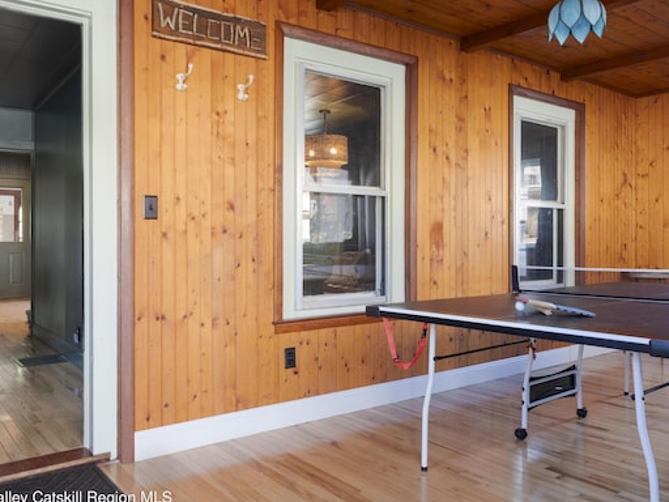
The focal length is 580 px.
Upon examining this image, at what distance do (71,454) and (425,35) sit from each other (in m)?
3.37

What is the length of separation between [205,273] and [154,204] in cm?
45

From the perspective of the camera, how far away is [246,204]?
10.6ft

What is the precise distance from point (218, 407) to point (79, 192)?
290 cm

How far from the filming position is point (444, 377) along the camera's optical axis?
4.16 m

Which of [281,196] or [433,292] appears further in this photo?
[433,292]

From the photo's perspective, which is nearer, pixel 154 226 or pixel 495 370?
pixel 154 226

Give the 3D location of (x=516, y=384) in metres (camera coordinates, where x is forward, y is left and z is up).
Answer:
(4.34, -1.36, -1.00)

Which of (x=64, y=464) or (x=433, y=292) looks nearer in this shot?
(x=64, y=464)

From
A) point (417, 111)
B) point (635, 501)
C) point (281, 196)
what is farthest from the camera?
point (417, 111)

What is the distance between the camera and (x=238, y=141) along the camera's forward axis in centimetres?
319

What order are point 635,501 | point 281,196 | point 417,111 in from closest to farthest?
1. point 635,501
2. point 281,196
3. point 417,111

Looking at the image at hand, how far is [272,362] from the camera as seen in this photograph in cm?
334

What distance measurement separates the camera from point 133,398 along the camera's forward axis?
113 inches

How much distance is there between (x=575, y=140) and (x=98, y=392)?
4.51m

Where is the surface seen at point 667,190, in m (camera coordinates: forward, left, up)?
(5.89, -3.41, 0.62)

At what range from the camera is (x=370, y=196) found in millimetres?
3909

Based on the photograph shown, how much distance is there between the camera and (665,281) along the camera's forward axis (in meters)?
5.71

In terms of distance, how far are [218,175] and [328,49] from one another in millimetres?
1127

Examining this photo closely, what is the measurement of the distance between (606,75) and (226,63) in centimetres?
374

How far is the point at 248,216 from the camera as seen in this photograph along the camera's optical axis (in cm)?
324

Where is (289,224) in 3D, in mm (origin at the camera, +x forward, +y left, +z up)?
(3433, 265, 159)

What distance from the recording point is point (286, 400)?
11.1 feet
